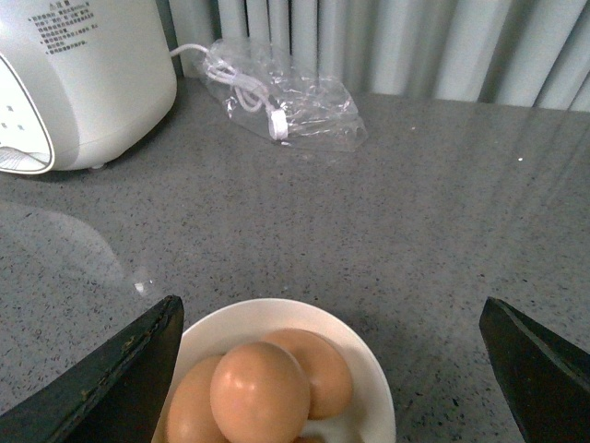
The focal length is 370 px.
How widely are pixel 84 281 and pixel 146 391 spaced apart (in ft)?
0.775

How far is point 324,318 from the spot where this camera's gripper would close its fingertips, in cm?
10.5

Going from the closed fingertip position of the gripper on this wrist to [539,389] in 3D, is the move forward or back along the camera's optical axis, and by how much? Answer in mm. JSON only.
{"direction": "back", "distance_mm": 21}

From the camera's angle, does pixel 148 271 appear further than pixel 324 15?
No

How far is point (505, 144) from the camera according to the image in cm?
41.6

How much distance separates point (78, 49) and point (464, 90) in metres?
0.447

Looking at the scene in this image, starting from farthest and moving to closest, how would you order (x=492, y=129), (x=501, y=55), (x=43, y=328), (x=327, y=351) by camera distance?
1. (x=501, y=55)
2. (x=492, y=129)
3. (x=43, y=328)
4. (x=327, y=351)

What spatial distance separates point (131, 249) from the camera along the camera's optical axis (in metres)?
0.302

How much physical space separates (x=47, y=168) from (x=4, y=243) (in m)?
0.074

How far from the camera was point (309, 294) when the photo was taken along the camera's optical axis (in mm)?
268

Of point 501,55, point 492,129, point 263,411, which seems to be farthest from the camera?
point 501,55

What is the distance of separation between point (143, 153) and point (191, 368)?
0.288 m

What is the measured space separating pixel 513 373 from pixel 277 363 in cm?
8.7

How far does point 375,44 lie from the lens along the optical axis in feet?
1.586

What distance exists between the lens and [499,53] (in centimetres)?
46.7

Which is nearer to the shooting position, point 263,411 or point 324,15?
point 263,411

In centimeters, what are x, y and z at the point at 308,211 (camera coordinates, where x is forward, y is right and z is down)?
(33.5, 1.1, -1.3)

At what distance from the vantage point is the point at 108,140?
1.137 ft

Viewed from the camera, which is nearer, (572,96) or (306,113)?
(306,113)

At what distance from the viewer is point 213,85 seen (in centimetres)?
48.6

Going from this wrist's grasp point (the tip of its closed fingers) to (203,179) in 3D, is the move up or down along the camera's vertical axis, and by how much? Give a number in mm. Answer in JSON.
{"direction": "up", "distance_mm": 69}

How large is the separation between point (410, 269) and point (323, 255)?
2.72 inches

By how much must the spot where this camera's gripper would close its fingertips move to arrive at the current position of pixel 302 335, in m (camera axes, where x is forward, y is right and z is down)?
(0.099, -0.004, 0.037)

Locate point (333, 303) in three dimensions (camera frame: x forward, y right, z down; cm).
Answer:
(26.3, 2.7, 5.5)

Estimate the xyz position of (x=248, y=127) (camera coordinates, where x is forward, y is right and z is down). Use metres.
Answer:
(0.438, -0.056, -0.117)

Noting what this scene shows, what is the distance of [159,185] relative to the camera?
0.362 m

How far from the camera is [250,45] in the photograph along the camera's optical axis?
1.539 ft
